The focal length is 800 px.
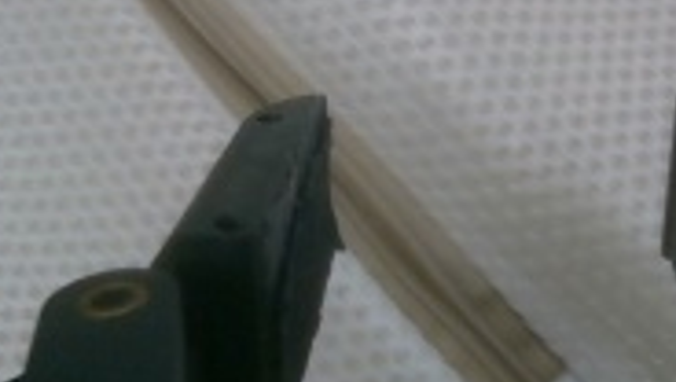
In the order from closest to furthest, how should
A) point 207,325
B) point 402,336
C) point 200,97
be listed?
point 207,325 < point 402,336 < point 200,97

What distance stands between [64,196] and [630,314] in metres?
0.112

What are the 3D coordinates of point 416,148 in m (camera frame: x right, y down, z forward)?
(0.016, -0.008, 0.157)

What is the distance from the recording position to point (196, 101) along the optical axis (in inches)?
6.64

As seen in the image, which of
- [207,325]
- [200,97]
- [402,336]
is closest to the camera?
[207,325]

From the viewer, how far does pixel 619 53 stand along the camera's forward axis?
0.505 ft

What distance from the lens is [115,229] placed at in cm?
16.5

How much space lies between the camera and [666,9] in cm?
15.5

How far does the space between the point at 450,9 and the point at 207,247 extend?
10.2 centimetres

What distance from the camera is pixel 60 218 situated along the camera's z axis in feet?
0.554

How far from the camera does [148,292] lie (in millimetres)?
72

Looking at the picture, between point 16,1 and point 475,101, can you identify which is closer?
point 475,101

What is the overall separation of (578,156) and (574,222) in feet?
0.043

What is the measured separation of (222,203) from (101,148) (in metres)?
0.098

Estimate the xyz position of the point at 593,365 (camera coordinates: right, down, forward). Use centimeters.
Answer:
(4.4, 3.0, 13.6)

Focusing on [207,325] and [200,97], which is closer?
[207,325]

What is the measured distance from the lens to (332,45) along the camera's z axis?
0.165 m

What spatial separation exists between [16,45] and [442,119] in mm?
95

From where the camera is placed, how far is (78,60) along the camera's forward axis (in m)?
0.176

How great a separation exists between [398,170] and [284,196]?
78mm

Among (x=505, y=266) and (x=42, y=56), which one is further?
(x=42, y=56)

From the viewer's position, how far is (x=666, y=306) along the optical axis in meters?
0.126

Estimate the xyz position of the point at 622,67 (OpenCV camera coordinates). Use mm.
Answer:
(57, -24, 153)
